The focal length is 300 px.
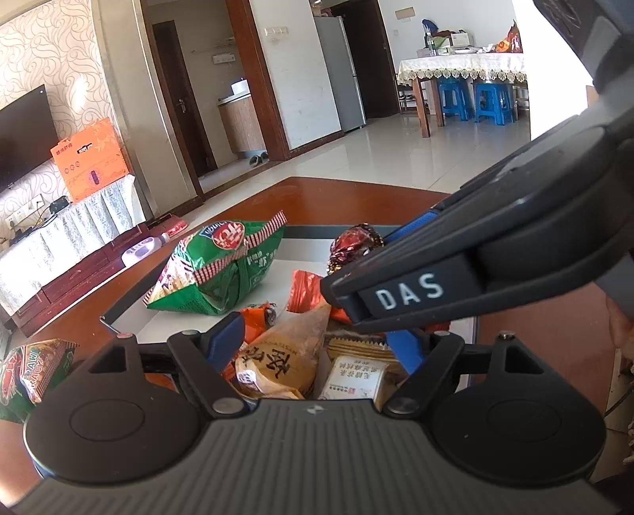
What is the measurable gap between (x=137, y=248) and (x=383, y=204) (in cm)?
160.3

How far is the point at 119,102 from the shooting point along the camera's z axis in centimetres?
155.9

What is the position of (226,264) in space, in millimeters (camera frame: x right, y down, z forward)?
(-66, 12, 211)

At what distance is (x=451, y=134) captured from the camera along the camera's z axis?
239.6 cm

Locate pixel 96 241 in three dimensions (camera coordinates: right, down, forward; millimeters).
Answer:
(-1300, -32, 1390)

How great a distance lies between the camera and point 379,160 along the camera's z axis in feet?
6.883

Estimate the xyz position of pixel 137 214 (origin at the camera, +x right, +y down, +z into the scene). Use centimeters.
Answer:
(-107.7, -19.6, 154.4)

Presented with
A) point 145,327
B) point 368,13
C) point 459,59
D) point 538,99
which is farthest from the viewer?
point 368,13

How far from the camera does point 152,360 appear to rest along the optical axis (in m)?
0.086

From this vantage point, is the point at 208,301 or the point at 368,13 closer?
the point at 208,301

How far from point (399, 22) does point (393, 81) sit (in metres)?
0.977

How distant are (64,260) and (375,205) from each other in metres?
1.793

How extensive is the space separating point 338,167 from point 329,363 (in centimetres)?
212.4

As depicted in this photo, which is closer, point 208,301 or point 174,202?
point 208,301

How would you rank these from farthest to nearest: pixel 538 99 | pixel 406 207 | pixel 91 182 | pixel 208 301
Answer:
pixel 91 182, pixel 538 99, pixel 406 207, pixel 208 301

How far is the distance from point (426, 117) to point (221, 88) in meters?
2.528

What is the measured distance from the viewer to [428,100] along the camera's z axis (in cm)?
302.3

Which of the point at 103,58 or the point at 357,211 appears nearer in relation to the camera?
the point at 357,211

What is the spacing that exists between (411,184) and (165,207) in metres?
1.750

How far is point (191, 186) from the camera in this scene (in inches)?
84.61

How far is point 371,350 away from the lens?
15.4cm

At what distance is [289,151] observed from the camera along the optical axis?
2.782 meters

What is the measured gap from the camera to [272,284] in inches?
10.71
